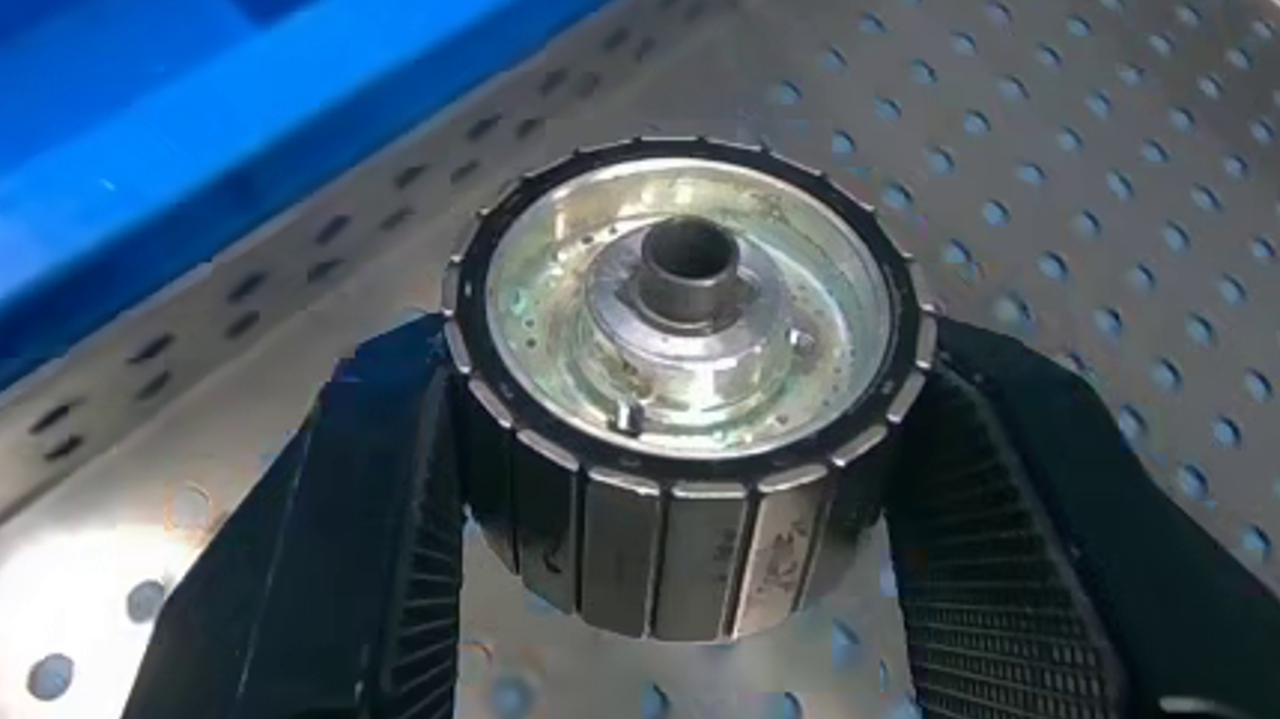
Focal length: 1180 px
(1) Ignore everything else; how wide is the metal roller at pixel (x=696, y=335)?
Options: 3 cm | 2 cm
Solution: 3 cm
